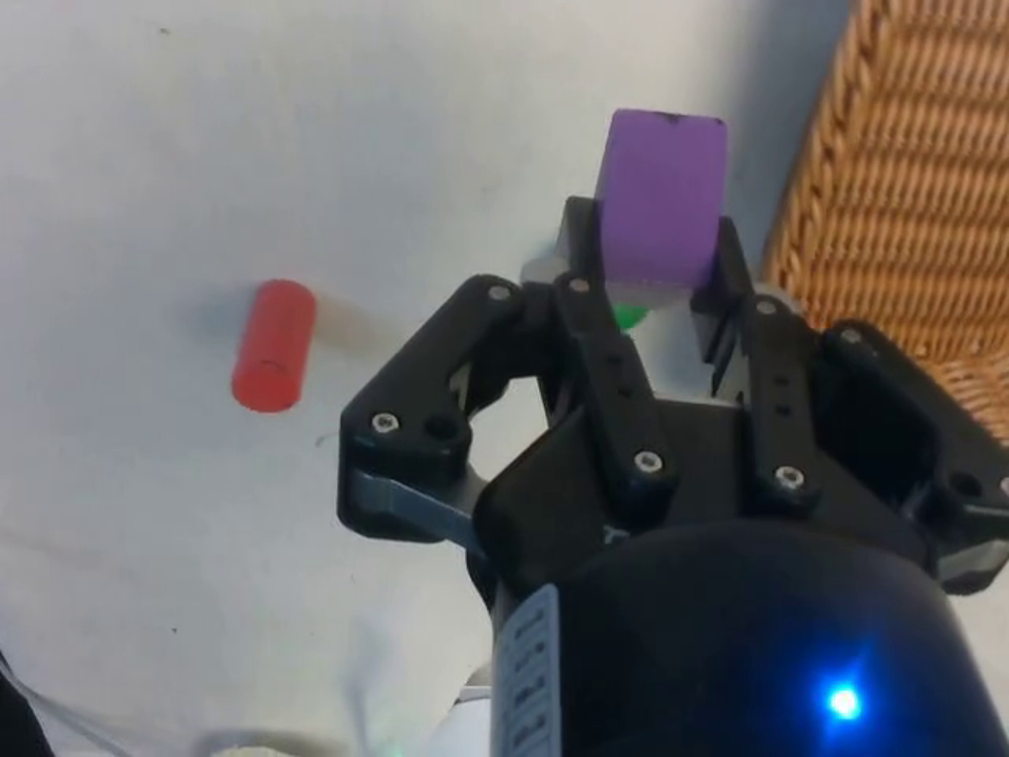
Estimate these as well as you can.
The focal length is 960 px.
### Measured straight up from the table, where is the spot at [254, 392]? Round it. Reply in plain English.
Its height is 6 cm.

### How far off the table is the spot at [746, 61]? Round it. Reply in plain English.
It's 0 cm up.

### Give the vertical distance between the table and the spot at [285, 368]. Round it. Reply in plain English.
It's 6 cm up.

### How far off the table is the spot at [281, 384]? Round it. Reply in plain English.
Its height is 6 cm.

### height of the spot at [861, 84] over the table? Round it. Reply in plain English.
Its height is 7 cm.

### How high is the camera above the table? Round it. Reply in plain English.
The camera is at 36 cm.

